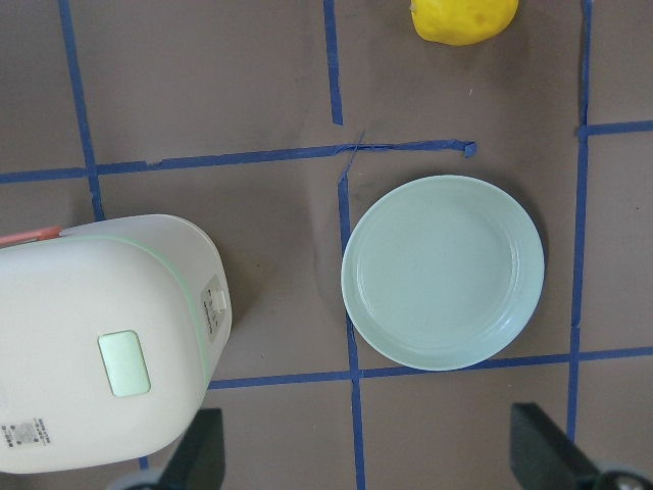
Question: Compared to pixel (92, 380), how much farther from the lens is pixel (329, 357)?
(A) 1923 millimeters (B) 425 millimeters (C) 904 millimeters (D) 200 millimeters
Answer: (D) 200 millimeters

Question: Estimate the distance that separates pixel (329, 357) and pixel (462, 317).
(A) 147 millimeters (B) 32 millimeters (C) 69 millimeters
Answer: (A) 147 millimeters

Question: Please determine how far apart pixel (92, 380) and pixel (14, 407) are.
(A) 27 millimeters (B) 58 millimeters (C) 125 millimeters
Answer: (B) 58 millimeters

